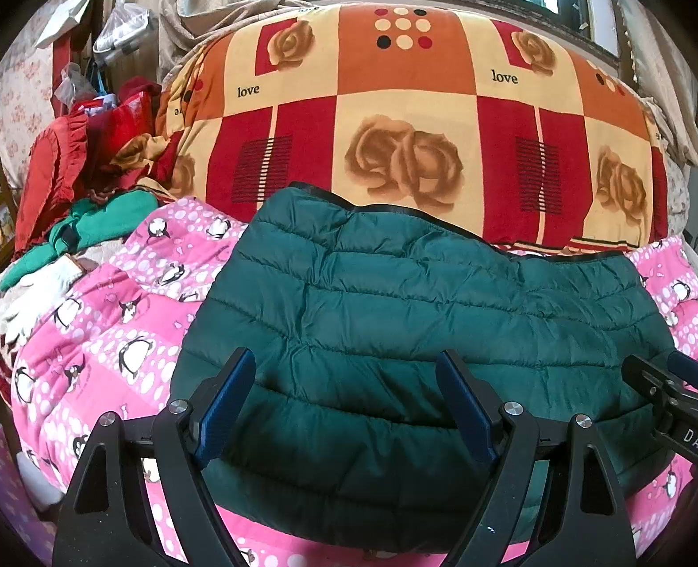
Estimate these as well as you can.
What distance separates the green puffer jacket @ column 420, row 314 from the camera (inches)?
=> approximately 6.3 in
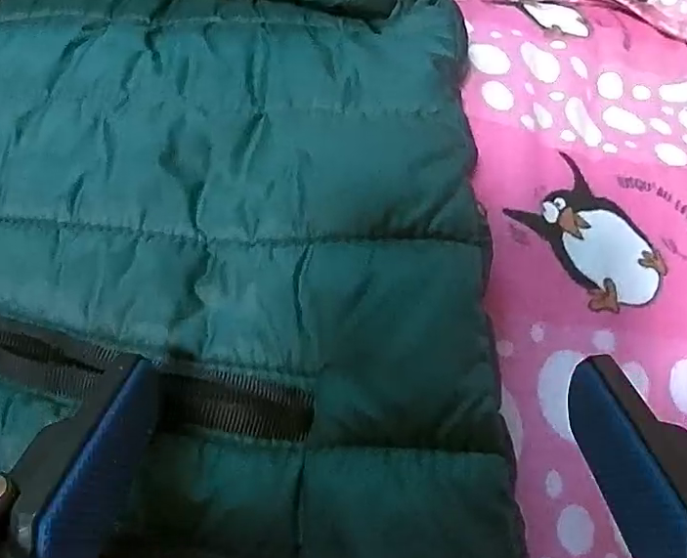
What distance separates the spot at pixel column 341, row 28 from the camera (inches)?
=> approximately 7.6 in
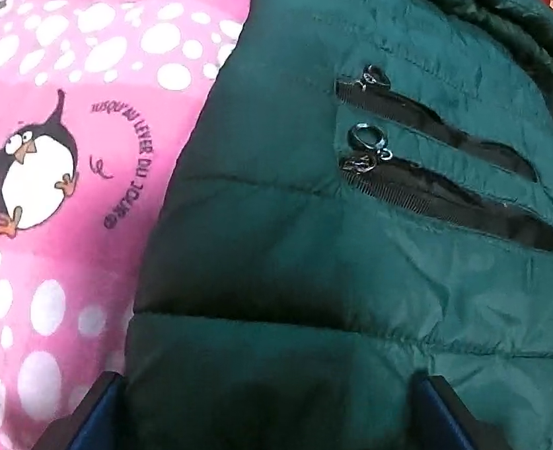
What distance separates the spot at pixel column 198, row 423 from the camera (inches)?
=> approximately 3.6 in
